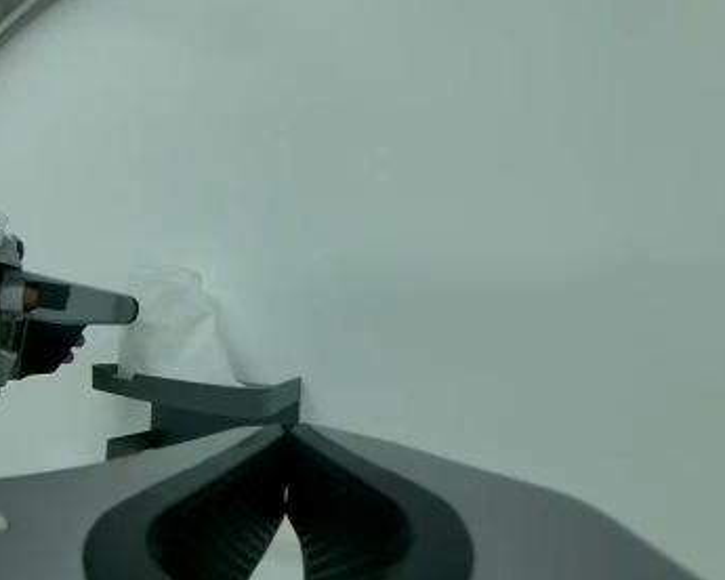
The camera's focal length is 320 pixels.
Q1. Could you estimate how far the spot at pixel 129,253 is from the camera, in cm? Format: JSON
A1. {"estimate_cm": 34.2}

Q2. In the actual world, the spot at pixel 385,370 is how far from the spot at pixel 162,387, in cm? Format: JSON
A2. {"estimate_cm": 19.9}

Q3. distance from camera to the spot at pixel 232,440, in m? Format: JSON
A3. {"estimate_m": 0.088}

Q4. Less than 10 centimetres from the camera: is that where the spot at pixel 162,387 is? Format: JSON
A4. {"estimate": false}

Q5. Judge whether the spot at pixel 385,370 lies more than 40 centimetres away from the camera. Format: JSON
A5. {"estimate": false}

